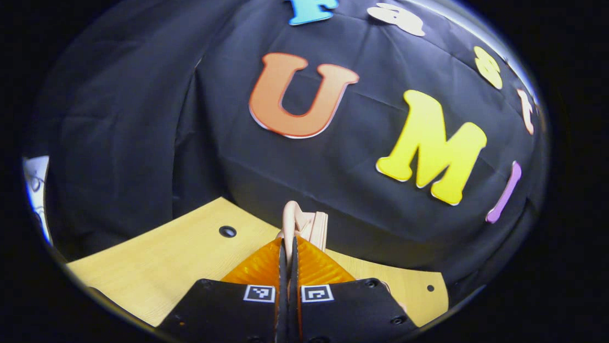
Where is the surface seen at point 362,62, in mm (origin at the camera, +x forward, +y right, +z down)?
(383, 173, -345)

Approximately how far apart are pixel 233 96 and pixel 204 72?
0.550ft

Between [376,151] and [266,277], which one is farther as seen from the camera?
[376,151]

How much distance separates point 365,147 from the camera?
0.423 m

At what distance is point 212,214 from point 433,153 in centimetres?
66.8

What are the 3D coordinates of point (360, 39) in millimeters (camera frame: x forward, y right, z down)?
(365, 183, -455)

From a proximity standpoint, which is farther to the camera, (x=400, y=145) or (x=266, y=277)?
(x=400, y=145)

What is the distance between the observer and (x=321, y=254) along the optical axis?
0.111m

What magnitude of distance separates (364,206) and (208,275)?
0.430 m

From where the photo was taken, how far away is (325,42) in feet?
1.272

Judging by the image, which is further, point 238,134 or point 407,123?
point 238,134

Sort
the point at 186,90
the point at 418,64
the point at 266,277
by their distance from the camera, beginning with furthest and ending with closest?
the point at 186,90, the point at 418,64, the point at 266,277

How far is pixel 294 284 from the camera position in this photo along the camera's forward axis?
7.6 centimetres

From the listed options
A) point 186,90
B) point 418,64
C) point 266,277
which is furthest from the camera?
point 186,90

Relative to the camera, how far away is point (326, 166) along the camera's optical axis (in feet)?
1.477

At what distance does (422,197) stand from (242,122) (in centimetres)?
57.7

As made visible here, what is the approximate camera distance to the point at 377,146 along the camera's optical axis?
41.6 cm

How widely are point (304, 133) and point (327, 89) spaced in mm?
152

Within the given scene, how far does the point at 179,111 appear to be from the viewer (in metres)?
0.440

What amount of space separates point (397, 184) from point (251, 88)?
0.518m

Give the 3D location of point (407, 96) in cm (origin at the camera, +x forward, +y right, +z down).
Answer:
(37.2, 28.5, -22.5)

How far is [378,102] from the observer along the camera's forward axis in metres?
0.398

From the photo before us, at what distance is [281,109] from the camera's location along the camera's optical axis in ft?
1.463
